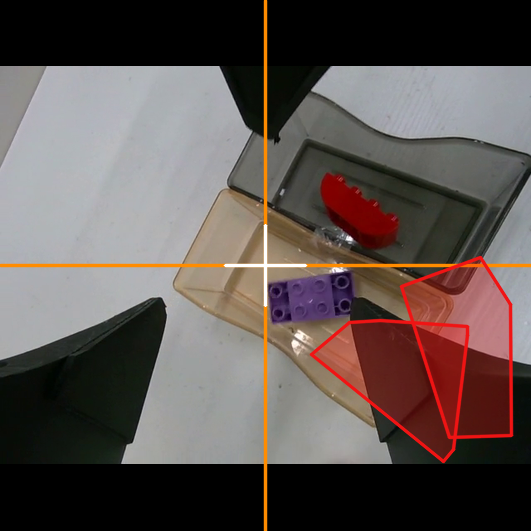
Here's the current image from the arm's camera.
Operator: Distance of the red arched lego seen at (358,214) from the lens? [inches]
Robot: 8.5
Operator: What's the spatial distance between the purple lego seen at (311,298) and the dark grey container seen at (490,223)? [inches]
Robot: 4.5
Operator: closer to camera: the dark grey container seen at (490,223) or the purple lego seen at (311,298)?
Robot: dark grey container
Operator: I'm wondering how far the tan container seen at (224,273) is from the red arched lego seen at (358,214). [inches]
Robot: 4.9
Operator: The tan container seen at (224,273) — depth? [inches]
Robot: 11.0
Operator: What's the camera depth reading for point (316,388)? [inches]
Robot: 9.6
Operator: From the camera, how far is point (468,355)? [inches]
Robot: 3.1
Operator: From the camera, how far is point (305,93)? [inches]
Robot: 4.1
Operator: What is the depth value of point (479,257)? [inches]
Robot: 6.4
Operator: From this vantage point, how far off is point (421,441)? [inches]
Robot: 3.2
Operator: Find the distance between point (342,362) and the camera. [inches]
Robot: 9.4
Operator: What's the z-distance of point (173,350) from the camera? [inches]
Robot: 11.6
